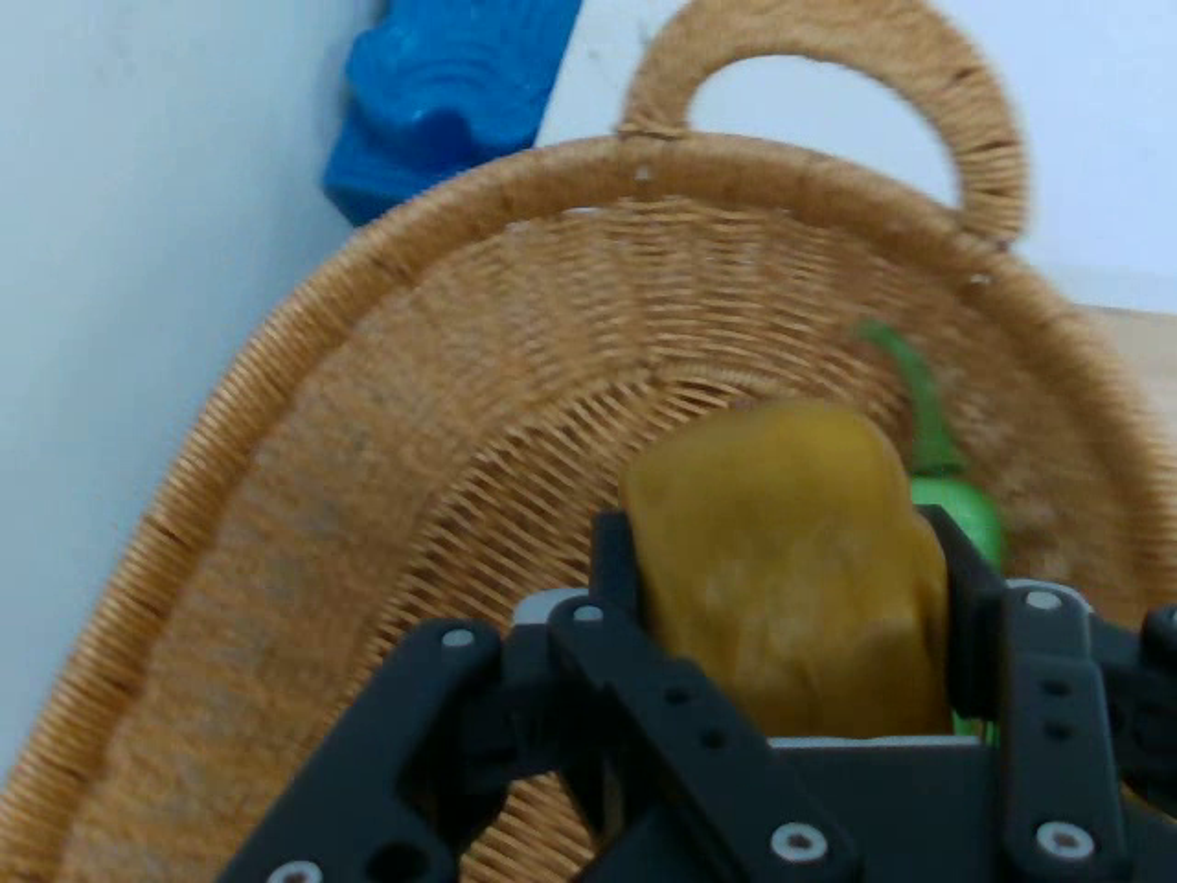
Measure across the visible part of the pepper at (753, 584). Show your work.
Actual size ≈ 4.4 cm
Edge pixels: (647, 603), (940, 553)
Apparent size = √((940 − 647)² + (603 − 553)²) = 297 px
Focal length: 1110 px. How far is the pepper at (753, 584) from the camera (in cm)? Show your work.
Distance from the camera = focal length × actual size / apparent size = 1110 × 4.4 / 297 = 16.4 cm
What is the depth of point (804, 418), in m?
0.176
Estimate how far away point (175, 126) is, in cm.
55.7
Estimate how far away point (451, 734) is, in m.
0.130
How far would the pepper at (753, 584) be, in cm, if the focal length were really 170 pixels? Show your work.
Distance from the camera = focal length × actual size / apparent size = 170 × 4.4 / 297 = 2.5 cm
